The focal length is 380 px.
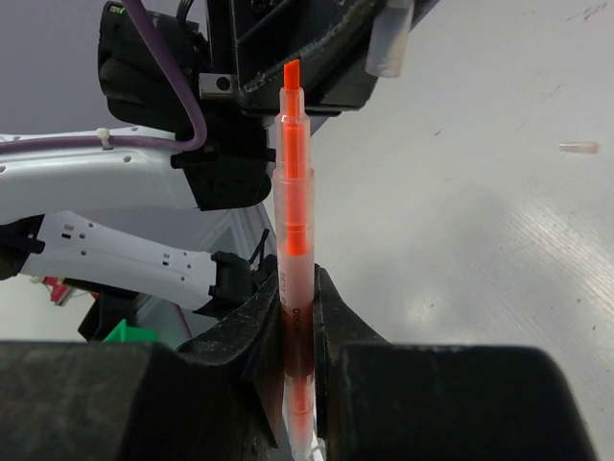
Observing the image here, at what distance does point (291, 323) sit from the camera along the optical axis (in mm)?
106

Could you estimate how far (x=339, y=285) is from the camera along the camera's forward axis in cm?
54.1

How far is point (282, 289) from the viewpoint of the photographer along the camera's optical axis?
0.344 ft

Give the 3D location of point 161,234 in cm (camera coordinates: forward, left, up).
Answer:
(79.6, 32.4, -1.3)

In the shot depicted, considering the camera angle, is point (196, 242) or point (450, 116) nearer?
point (450, 116)

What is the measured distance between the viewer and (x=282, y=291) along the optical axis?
0.344 feet

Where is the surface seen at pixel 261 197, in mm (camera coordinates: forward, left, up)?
(314, 44, 26)

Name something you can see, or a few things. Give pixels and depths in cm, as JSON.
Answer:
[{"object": "orange pen", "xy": [291, 173], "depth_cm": 8.8}]

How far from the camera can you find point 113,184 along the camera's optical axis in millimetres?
293

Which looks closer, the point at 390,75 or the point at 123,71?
the point at 390,75

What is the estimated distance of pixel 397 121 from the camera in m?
0.586

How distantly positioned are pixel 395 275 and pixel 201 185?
0.941 feet

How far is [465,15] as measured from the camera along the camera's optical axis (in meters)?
0.575

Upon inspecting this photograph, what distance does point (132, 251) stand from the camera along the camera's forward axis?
1.384 feet

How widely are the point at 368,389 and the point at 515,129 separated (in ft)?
1.641

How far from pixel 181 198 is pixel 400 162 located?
13.66 inches

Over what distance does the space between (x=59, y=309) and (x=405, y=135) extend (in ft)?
4.560

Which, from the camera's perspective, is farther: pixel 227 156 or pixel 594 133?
pixel 594 133
